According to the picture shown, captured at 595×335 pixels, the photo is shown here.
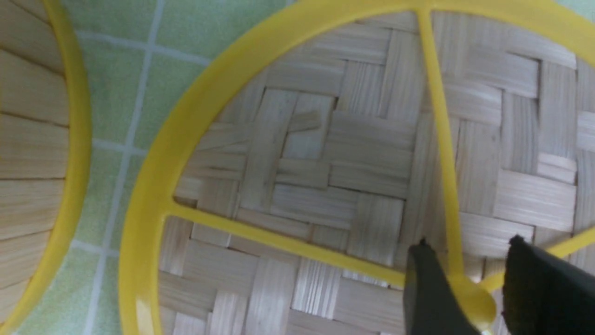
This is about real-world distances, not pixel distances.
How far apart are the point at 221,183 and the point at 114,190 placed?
4.7cm

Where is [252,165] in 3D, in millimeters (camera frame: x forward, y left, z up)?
(150, 17, 2)

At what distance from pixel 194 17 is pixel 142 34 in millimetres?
22

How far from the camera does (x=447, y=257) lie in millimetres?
146

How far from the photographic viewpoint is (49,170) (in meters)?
0.149

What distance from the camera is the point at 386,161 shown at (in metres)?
0.149

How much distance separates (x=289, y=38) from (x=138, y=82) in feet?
0.205

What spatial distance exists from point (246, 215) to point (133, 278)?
46mm

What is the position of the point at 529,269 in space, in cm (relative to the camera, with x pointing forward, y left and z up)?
(10.7, -5.8, -2.5)

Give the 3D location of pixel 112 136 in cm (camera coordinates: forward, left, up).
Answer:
(16.6, 7.3, 1.3)

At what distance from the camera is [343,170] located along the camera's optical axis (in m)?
0.149

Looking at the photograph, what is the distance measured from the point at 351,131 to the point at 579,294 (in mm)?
84

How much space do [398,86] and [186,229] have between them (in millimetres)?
91

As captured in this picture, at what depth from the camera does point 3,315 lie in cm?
14.3

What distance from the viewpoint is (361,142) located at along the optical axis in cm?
14.9

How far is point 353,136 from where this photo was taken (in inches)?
5.90

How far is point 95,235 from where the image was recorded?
164 mm

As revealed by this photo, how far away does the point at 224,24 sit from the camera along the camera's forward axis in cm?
16.7
